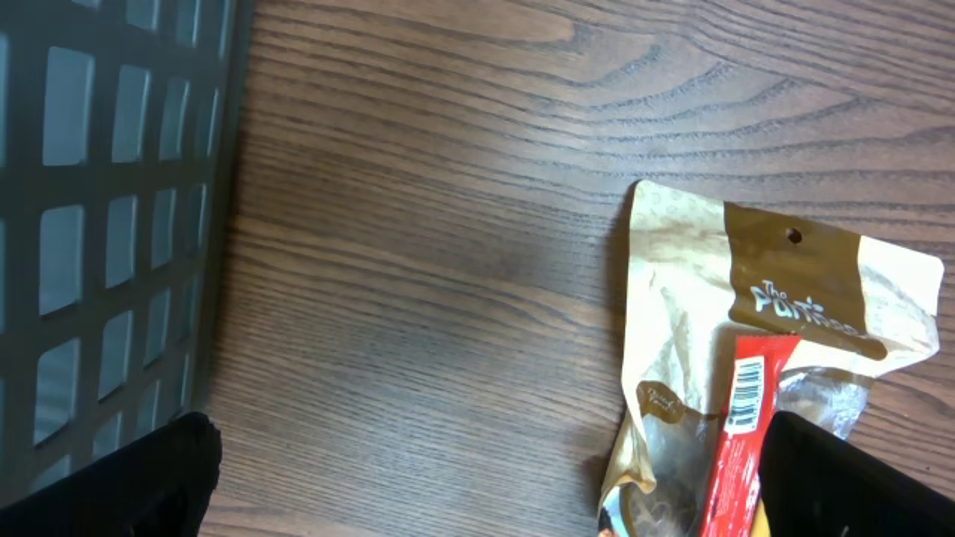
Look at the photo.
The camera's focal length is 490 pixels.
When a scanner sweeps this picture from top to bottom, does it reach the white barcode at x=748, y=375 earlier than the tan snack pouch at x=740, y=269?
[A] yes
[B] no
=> [B]
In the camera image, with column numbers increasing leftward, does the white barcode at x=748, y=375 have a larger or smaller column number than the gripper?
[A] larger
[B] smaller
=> [B]
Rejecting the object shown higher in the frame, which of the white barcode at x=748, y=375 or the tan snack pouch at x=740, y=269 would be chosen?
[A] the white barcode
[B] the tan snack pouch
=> [A]
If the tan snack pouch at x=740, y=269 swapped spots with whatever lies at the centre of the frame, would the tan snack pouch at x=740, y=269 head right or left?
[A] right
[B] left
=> [B]
